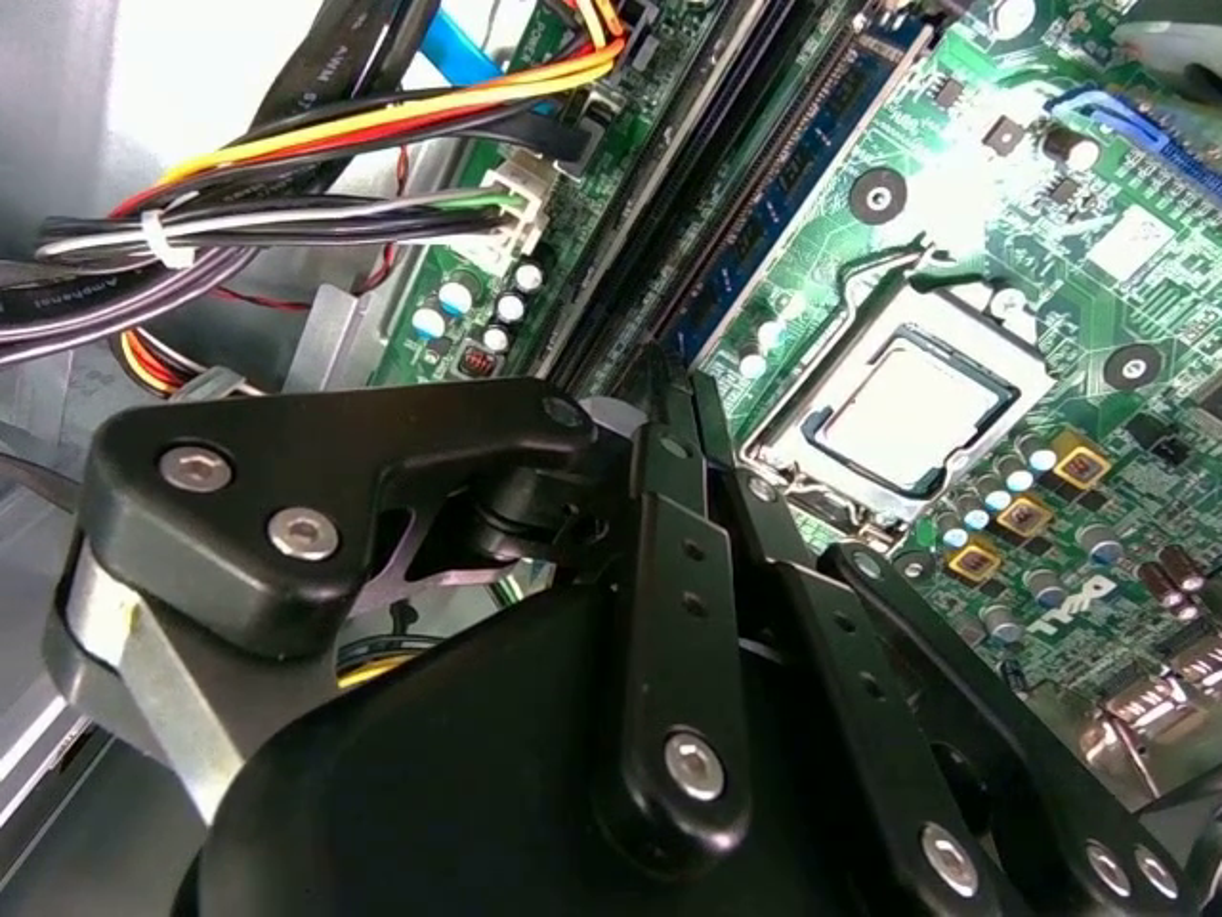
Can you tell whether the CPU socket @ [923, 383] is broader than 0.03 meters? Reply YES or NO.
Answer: YES
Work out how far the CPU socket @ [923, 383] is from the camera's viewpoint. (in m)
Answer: 0.177
